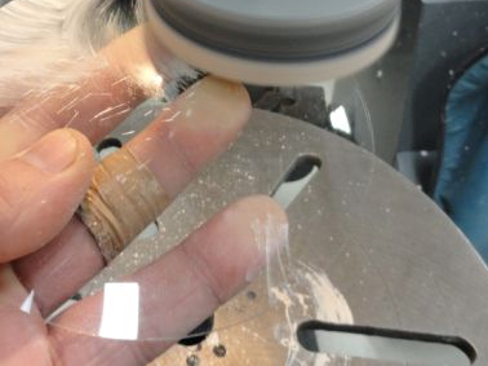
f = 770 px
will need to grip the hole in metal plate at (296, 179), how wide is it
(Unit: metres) About 0.015m across.
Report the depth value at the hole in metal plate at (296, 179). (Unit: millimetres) 481mm from the camera.
